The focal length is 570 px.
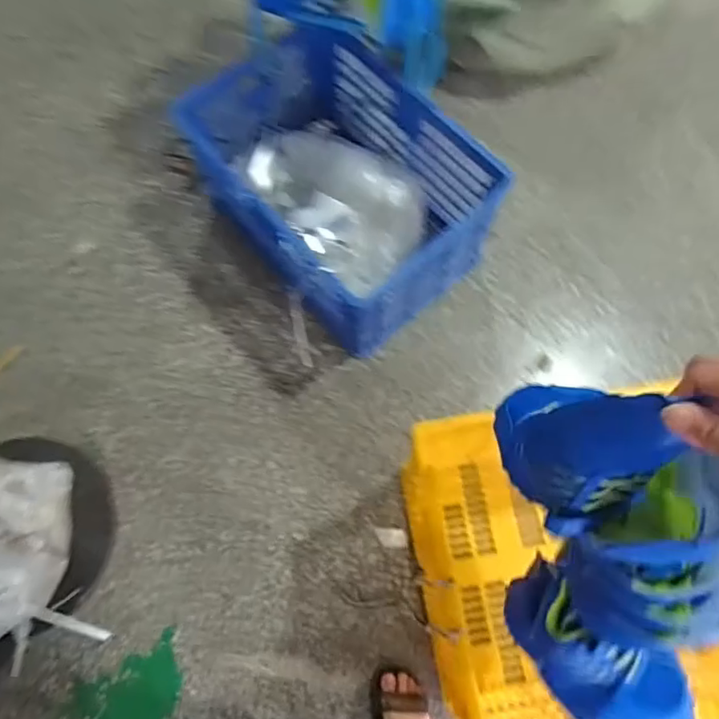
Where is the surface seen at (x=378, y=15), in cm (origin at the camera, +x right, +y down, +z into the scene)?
(3.6, -65.6, 109.2)

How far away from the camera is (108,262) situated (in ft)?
4.545

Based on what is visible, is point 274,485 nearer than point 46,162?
Yes

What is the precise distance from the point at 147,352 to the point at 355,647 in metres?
0.774

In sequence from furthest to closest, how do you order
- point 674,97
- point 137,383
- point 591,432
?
1. point 674,97
2. point 137,383
3. point 591,432

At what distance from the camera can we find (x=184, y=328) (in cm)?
134.6

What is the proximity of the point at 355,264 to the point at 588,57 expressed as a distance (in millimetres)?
832

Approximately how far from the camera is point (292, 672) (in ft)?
3.653

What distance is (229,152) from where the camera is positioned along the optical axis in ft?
4.408

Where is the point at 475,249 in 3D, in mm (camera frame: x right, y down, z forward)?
(261, -246, 1289)

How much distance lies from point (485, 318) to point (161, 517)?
0.832m

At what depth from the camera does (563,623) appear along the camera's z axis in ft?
1.844

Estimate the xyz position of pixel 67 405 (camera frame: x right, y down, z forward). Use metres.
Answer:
(-0.637, 0.100, 1.247)

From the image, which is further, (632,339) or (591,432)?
(632,339)

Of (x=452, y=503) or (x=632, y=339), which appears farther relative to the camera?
(x=632, y=339)

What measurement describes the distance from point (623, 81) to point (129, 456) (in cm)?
152.7

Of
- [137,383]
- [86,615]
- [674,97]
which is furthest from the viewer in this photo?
[674,97]

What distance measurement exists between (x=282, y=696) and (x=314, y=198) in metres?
1.061

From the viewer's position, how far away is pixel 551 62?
150.0 cm

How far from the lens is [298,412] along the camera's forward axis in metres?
1.261

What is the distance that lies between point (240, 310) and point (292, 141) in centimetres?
41.3

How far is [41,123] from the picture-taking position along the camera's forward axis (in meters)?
1.637

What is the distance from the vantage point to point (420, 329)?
132.7 cm
